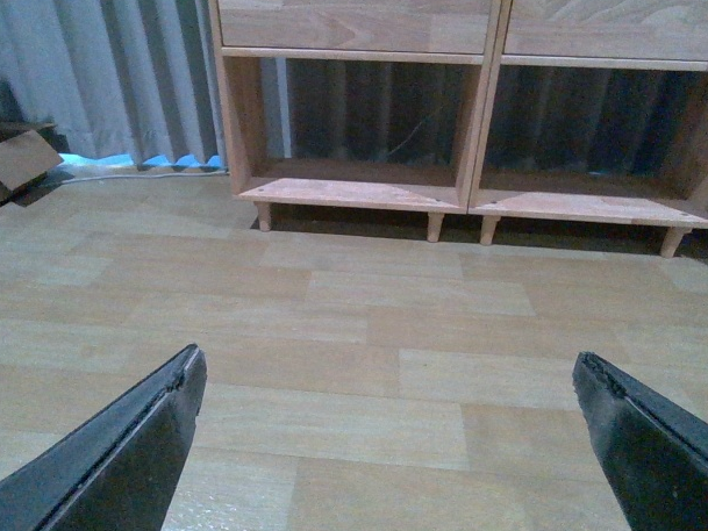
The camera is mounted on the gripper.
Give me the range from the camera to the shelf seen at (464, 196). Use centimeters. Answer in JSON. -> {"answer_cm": 117.9}
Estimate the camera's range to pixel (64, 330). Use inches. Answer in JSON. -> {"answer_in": 35.1}
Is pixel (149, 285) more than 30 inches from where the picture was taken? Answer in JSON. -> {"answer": true}
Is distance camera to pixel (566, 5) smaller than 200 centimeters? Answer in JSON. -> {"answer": true}
